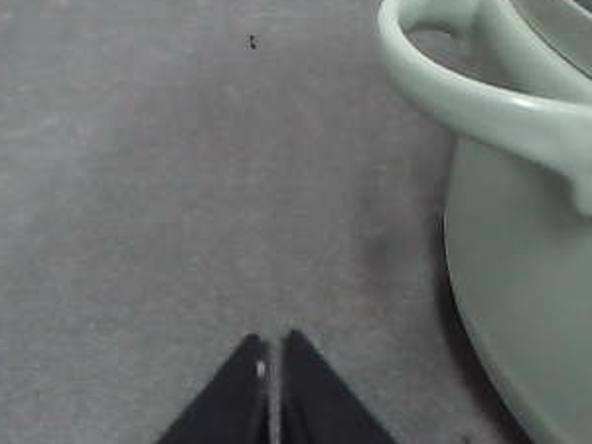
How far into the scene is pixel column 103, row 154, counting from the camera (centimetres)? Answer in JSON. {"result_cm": 38.3}
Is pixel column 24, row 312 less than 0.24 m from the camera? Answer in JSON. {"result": false}
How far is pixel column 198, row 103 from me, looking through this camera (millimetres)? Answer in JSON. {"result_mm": 418}
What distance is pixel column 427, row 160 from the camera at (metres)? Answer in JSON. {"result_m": 0.383}
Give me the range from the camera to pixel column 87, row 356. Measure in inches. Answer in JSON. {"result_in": 11.5}
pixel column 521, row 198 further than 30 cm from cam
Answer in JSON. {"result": false}
